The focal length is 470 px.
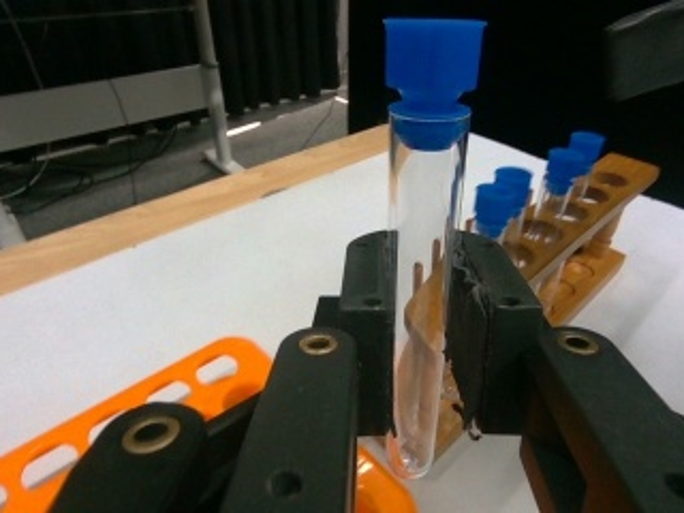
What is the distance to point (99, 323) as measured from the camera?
11.99 inches

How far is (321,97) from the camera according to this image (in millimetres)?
2588

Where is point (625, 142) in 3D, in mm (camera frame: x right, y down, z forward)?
(567, -229, 885)

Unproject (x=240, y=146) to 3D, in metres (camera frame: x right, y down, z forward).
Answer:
(-0.436, -0.478, 2.056)

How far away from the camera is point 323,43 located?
2443mm

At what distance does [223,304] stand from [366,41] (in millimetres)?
1230

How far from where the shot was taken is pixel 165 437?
0.062 m

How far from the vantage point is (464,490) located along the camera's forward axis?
0.693 feet

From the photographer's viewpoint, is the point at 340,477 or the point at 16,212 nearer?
the point at 340,477

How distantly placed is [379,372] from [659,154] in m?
0.991

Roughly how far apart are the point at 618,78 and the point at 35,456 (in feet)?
0.821

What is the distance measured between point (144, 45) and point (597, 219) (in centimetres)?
205.2

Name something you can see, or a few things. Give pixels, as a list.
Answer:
- clear test tube (426, 268)

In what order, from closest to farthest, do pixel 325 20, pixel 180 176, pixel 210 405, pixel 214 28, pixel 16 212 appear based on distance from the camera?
1. pixel 210 405
2. pixel 16 212
3. pixel 180 176
4. pixel 214 28
5. pixel 325 20

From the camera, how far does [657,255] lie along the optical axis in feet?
1.177

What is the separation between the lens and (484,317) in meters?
0.077

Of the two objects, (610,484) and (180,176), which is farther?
(180,176)

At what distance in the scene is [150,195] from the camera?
1.710m
